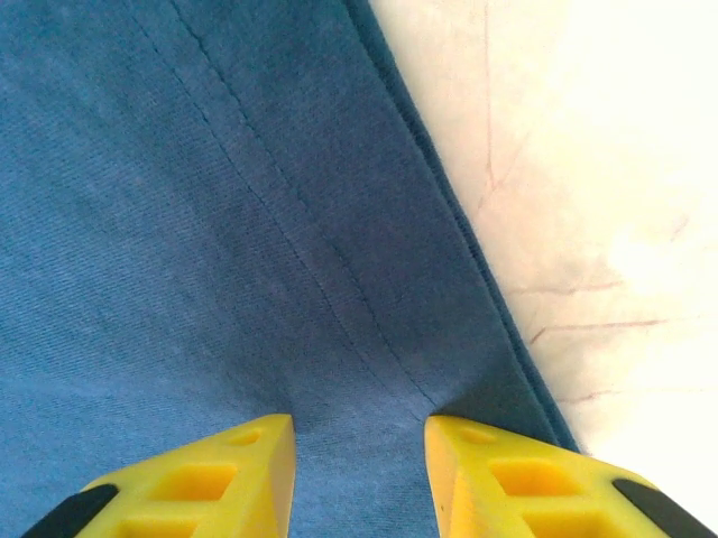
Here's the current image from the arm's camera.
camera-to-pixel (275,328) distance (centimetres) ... 8.5
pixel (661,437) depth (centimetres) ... 8.4
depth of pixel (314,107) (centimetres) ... 6.4
